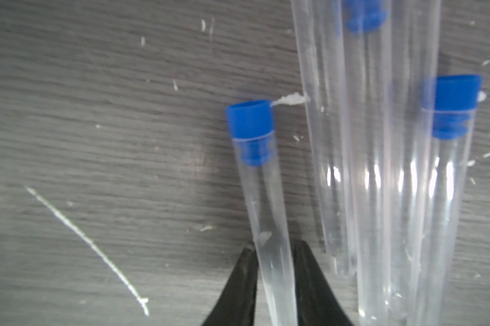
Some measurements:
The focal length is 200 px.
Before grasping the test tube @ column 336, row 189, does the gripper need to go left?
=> No
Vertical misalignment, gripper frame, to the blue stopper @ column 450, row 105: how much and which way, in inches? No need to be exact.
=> Up by 3 in
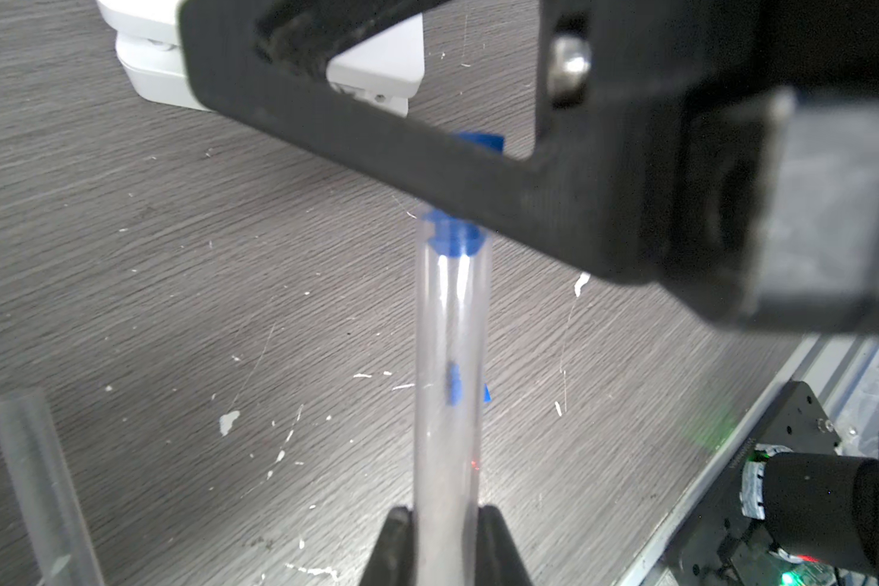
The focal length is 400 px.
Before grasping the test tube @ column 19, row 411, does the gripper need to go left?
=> Yes
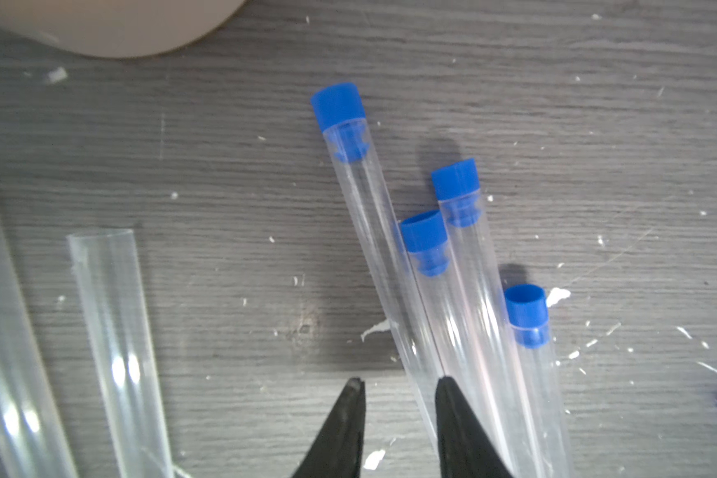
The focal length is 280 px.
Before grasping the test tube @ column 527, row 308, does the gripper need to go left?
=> No
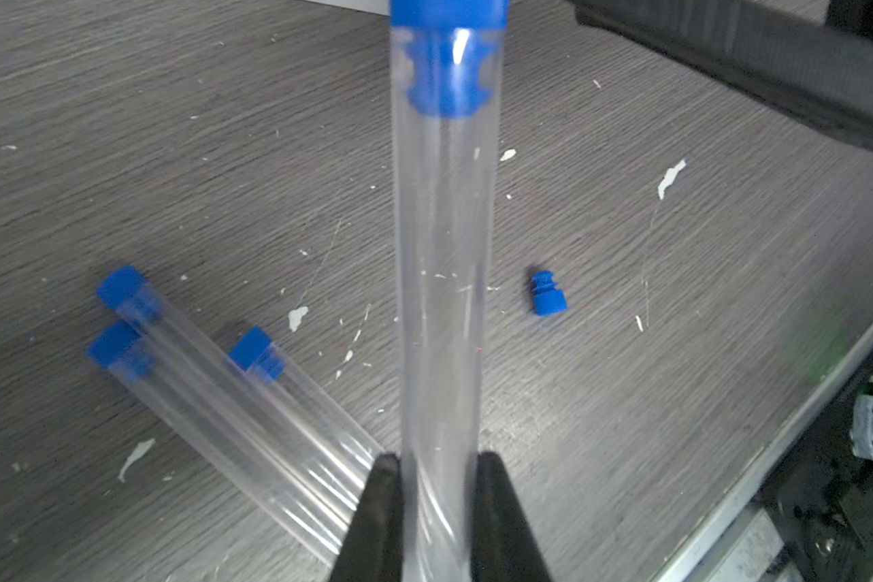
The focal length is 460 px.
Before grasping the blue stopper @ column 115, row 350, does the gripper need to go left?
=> Yes
